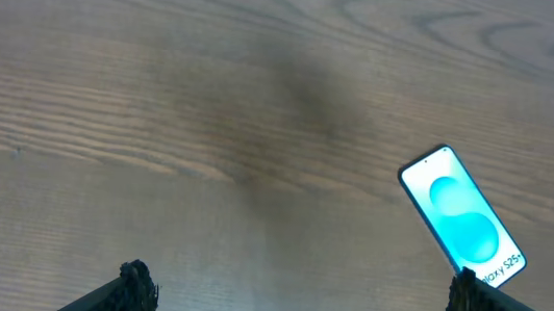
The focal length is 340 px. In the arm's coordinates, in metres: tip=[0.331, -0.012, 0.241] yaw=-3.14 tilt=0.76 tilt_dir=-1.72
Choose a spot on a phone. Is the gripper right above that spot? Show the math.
Phone: pixel (480, 248)
Where the gripper would land: (262, 281)
Offset right in the picture: about 0.233 m
Offset up in the picture: about 0.036 m
Picture right, in the arm's axes = (cos(yaw), sin(yaw)) = (cos(-3.14), sin(-3.14)) = (-1.000, -0.002)
Picture up, in the arm's axes = (-sin(yaw), cos(yaw)) = (0.002, -1.000)
Move = offset right * picture right + offset up * picture up = 0.233 * (-1.000, -0.002) + 0.036 * (0.002, -1.000) = (-0.233, -0.036) m
Goal = tip + move = (0.331, -0.012) + (-0.233, -0.036) = (0.098, -0.048) m
Distance to move = sqrt((-0.233)^2 + (-0.036)^2) = 0.236 m
Lined up (within 0.02 m)? 0.236 >= 0.02, so no
